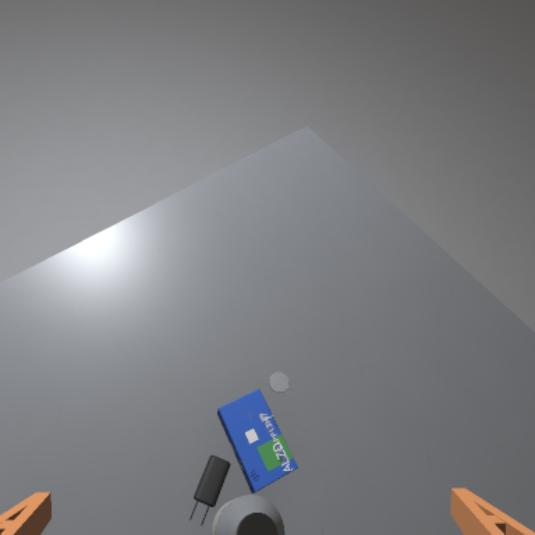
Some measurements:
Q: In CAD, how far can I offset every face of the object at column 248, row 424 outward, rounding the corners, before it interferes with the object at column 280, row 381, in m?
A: approx. 0.020 meters
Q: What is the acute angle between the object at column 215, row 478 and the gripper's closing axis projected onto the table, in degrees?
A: approx. 69 degrees
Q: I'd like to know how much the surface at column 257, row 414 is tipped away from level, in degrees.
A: approx. 0 degrees
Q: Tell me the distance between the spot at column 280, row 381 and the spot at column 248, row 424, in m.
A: approx. 0.076 meters
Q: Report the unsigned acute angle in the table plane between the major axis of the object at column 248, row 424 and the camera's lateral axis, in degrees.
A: approx. 63 degrees
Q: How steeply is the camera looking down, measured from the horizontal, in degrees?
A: approx. 59 degrees
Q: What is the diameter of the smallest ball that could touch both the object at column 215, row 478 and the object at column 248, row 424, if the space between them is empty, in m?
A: approx. 0.010 meters
